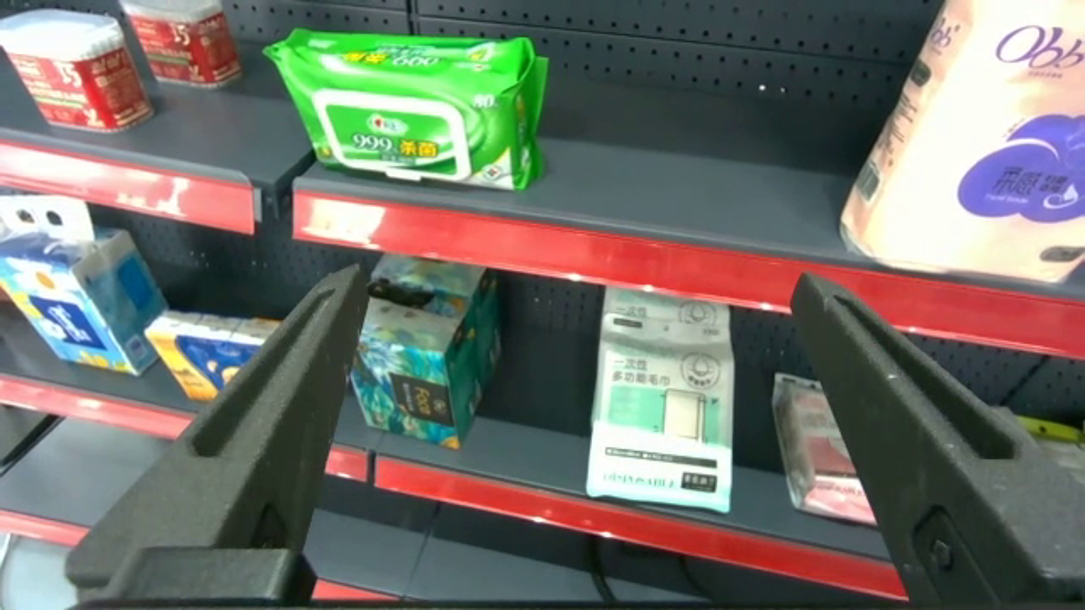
Jaw opening for the green wipes pack near x=407, y=110, in centimeters?
10.3 centimeters

Can you estimate how long the green wipes pack near x=407, y=110 is, in centimeters?
17.9 centimeters

Estimate how far from the lens the green wipes pack near x=407, y=110 is. Report lengths in centimeters.
38.3 centimeters

